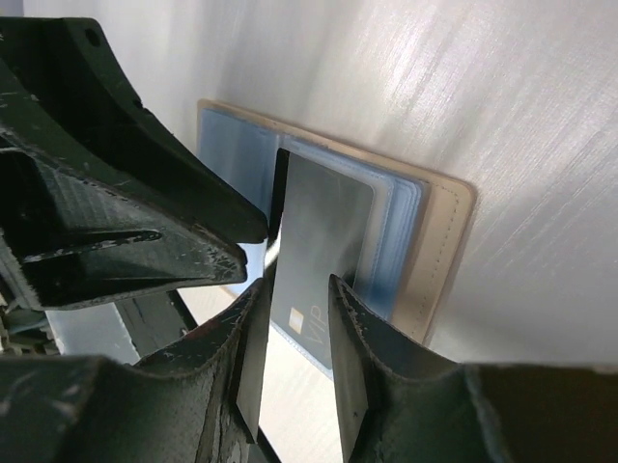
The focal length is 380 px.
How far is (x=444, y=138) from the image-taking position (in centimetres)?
11.8

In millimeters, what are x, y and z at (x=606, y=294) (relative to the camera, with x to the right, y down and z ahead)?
(75, 15, 95)

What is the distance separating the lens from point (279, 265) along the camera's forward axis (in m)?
0.184

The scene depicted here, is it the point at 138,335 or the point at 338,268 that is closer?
the point at 338,268

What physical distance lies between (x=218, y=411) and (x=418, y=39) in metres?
0.118

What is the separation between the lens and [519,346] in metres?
0.112

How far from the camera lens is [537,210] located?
0.338ft

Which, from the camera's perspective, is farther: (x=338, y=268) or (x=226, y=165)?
(x=226, y=165)

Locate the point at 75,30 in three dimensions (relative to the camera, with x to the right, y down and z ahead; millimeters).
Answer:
(-94, -82, 150)

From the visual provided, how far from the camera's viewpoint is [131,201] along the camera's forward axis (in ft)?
0.433

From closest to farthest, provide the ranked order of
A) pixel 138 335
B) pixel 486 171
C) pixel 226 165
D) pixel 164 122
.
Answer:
pixel 486 171
pixel 226 165
pixel 164 122
pixel 138 335

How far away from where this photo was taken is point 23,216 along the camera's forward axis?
0.133m

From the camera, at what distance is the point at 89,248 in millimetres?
141

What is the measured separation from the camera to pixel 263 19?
16.9cm

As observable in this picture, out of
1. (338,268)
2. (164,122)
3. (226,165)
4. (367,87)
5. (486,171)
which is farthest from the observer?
(164,122)

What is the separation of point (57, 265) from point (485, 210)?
6.19 inches

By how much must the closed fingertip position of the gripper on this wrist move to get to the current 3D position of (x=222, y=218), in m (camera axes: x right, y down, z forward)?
(-0.036, -0.028, 0.025)

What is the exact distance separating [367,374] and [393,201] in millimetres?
77

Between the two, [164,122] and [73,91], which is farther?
[164,122]

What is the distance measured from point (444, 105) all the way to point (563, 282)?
61mm

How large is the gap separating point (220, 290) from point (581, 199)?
0.202 m

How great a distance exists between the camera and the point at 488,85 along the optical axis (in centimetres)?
10.6

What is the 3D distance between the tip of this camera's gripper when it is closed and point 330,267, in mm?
18

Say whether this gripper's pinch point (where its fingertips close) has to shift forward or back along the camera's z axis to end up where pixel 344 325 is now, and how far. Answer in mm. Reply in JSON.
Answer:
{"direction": "back", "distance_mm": 50}

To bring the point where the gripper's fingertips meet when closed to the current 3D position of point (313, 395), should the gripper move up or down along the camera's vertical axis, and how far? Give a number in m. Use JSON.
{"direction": "down", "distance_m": 0.062}

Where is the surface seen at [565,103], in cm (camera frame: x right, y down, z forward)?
(6.4, -3.3, 9.4)

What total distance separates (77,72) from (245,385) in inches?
5.64
